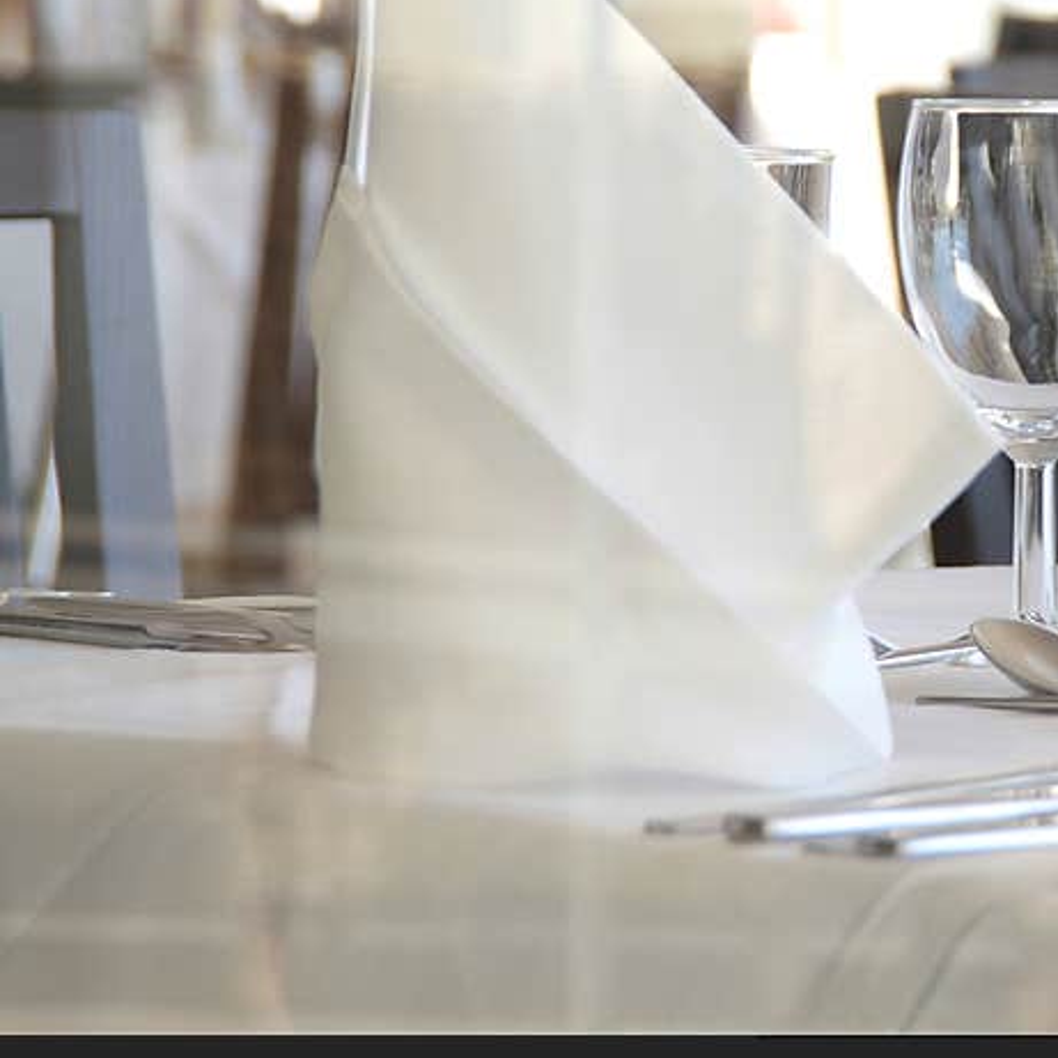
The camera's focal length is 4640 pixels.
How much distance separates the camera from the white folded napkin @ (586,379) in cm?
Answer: 112.5
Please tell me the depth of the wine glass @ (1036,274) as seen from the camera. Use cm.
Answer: 125.6
